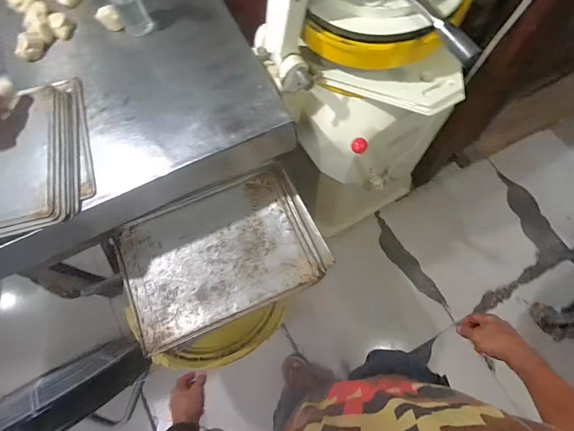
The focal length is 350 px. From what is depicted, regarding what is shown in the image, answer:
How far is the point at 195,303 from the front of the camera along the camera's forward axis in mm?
795

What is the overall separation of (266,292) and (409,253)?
2.835ft

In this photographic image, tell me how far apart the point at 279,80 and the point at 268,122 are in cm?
10.6

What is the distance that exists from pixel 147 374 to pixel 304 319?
581 millimetres

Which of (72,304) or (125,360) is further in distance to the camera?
(72,304)

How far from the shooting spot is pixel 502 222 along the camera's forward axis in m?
1.47

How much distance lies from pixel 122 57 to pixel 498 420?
0.97 m

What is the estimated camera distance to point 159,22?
86.2 centimetres

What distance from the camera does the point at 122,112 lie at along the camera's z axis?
0.77m

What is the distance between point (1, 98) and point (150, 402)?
103.0 cm

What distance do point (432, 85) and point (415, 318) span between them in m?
0.88

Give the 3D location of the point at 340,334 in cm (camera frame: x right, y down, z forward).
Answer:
(19.7, 44.0, 129.8)

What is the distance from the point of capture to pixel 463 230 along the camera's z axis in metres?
1.49

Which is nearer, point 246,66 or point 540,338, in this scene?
point 246,66

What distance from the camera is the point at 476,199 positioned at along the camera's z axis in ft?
5.01

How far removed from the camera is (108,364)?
892 millimetres

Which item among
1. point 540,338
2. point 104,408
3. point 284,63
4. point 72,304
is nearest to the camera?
point 284,63

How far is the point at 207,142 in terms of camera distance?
72.7 centimetres

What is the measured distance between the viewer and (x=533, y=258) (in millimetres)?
1376

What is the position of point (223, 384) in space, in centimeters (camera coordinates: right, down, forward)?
(-21.7, 57.0, 117.6)

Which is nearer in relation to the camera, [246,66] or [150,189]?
[246,66]

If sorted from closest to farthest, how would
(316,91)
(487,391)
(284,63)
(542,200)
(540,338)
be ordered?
(284,63)
(316,91)
(487,391)
(540,338)
(542,200)

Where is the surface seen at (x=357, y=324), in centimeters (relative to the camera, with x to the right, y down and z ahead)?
(26.5, 40.6, 131.2)
